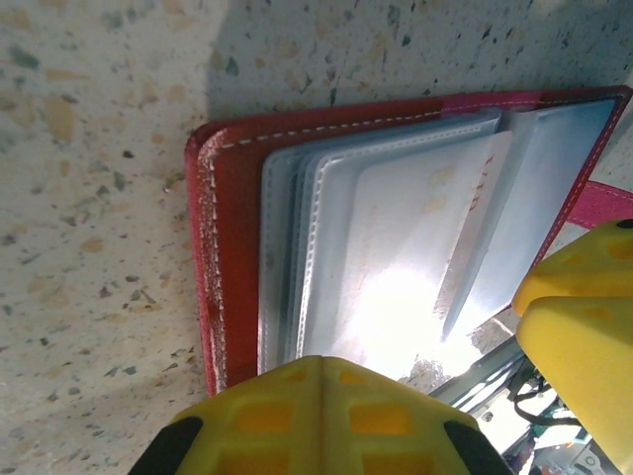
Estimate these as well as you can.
Q: Which one is deeper in the image, point 413,191 or point 389,368?
A: point 389,368
Q: From the camera, how far is point 340,419? Say it as you would aloud.
A: six centimetres
Q: depth check: point 580,402 vs point 73,350, which is farther
A: point 580,402
Q: At what distance from the camera does point 226,31 appear? Say it as you would aloud.
A: six centimetres
